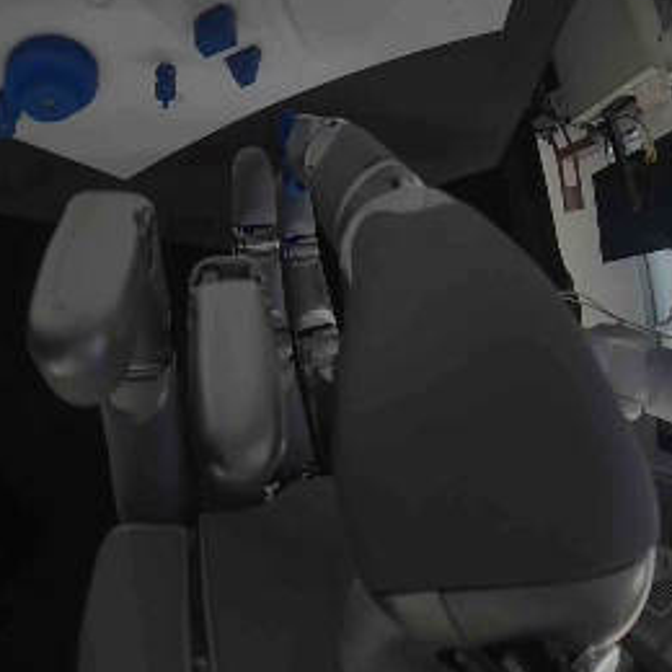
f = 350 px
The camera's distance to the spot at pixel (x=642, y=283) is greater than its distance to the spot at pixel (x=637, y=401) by 206.2 centimeters.
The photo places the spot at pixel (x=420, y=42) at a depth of 22.3 centimeters.
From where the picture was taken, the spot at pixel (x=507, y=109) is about 37.2 centimeters away.
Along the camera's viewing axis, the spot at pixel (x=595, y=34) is 76.8 centimeters out.
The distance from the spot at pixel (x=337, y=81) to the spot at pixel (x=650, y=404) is 53.8 centimeters.
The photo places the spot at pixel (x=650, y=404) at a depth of 37.5 centimeters.
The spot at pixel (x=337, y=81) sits 25.4 centimeters from the camera.
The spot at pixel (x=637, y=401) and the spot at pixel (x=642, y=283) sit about 321.8 centimeters from each other.
